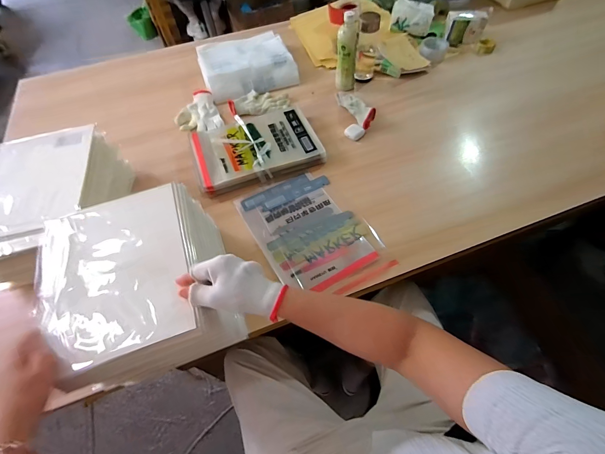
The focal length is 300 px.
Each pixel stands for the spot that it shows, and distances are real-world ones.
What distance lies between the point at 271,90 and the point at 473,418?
1.013m

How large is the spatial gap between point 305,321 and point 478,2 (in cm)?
162.1

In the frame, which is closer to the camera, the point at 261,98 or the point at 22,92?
the point at 261,98

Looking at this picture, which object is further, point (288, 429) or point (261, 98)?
point (261, 98)

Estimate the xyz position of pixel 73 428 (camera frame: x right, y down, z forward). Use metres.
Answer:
(-0.899, 0.791, 1.195)

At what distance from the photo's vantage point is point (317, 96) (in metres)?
1.000

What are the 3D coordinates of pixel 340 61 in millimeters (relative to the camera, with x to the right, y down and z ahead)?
(116, -509, 933)

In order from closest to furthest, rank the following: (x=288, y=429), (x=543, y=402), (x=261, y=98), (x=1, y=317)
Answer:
(x=543, y=402) < (x=288, y=429) < (x=1, y=317) < (x=261, y=98)

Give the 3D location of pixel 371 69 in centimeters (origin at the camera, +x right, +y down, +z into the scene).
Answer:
(23.4, -53.0, 102.6)

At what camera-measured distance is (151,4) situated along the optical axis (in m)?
2.227

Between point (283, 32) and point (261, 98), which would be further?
point (283, 32)

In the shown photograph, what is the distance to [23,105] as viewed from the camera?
1077 millimetres

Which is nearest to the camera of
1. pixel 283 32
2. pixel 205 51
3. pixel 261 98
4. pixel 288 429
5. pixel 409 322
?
pixel 409 322

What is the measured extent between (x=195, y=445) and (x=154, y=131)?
1.158m

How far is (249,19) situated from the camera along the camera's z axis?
214.0 cm

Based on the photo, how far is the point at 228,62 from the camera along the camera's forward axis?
1.019 m

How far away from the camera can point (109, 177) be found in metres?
0.701

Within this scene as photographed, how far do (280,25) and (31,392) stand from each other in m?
1.438

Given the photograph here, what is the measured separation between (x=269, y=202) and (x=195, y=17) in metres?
2.295

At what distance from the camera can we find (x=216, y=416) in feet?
3.961

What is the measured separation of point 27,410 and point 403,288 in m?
0.668

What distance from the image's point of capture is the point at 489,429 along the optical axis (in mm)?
261

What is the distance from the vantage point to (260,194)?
78.1 cm
